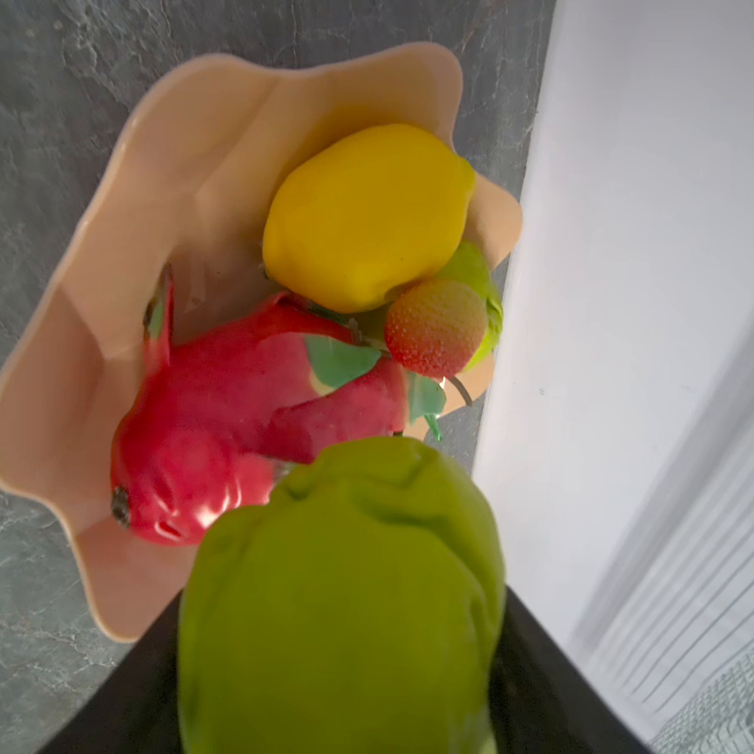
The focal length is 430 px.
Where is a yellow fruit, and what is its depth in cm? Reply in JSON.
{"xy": [367, 213], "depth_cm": 14.9}
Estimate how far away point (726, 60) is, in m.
0.24
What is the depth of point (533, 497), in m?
0.51
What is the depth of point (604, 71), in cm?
29.0
